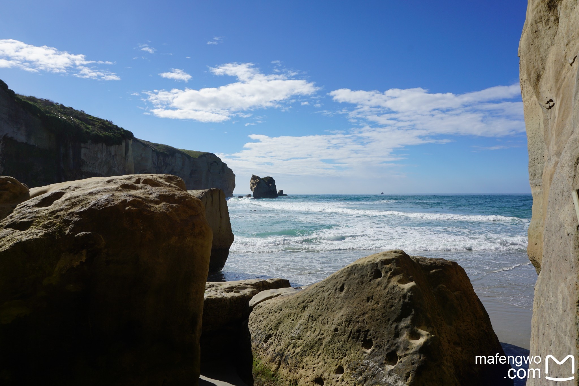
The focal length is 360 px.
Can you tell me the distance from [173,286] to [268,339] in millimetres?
982

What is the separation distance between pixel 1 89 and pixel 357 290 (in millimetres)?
28903

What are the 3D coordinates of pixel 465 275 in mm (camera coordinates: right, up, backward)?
(1666, -777, -3369)

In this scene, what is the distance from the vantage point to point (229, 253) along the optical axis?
1094cm

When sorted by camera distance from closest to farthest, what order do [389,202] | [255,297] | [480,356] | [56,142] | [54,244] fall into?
[54,244]
[480,356]
[255,297]
[56,142]
[389,202]

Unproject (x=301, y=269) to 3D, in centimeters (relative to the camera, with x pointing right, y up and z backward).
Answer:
(29, -184, -858)

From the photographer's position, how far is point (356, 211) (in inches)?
1150

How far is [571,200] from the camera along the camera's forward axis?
1600 millimetres

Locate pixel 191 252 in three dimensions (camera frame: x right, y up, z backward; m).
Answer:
(-0.74, -0.45, -2.68)

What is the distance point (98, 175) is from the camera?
98.3ft

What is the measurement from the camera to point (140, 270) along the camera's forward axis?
2.45m

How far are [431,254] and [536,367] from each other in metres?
9.45

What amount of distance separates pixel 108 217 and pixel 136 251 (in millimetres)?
302

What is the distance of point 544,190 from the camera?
2883 mm

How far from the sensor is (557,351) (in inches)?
58.0

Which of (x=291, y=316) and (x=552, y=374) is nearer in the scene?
(x=552, y=374)

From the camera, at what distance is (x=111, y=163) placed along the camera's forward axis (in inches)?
1297

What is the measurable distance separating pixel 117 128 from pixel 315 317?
38.2m

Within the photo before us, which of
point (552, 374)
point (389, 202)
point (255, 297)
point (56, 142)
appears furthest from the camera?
point (389, 202)

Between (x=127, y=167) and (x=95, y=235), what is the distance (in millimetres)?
36968

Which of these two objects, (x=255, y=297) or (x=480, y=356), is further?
(x=255, y=297)

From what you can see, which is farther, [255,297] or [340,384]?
[255,297]

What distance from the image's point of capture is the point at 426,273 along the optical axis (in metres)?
3.17
